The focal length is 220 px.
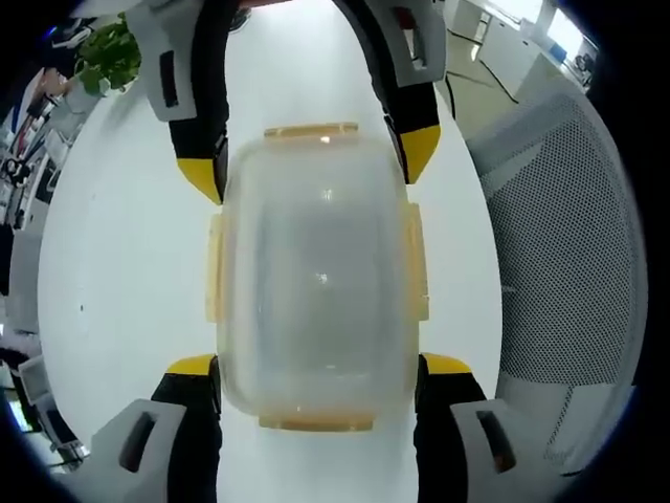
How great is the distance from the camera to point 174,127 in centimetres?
7.3

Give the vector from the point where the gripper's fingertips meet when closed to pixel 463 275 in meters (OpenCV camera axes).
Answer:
(0.126, -0.031, 0.052)

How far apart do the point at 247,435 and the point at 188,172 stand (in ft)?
0.771

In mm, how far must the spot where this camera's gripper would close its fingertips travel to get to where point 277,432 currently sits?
132

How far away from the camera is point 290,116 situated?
227 millimetres

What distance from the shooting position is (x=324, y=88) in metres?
0.236

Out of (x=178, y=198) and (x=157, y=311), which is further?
(x=178, y=198)

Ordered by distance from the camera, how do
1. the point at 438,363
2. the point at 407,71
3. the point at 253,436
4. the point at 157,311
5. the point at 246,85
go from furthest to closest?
the point at 246,85 → the point at 157,311 → the point at 253,436 → the point at 438,363 → the point at 407,71

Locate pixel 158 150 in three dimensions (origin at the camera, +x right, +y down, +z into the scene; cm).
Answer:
(-26.4, -16.1, 24.0)

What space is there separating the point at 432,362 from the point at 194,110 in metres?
0.159

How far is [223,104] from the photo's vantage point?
8.1 centimetres

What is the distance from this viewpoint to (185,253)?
0.653 ft

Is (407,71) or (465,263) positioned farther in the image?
(465,263)

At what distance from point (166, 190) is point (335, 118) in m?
0.226

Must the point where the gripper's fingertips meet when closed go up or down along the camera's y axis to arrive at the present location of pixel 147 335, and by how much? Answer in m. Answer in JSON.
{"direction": "down", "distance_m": 0.046}

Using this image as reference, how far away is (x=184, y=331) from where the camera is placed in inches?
7.19

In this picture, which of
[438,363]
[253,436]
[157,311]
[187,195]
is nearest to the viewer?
[438,363]

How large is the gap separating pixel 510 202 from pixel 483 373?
189 mm

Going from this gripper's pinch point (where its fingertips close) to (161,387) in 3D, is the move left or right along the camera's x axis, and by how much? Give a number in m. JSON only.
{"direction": "left", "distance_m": 0.065}

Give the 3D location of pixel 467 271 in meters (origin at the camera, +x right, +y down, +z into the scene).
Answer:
(0.129, 0.016, 0.177)

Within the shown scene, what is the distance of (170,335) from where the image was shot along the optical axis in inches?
7.18

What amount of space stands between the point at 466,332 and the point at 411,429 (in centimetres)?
10.5

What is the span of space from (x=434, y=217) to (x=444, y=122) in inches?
5.57

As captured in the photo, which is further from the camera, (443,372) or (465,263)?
(465,263)

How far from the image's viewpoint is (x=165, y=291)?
19.2 centimetres

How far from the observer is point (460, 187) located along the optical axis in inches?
7.67

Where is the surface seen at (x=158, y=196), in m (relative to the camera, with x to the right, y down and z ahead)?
(-0.222, -0.075, 0.219)
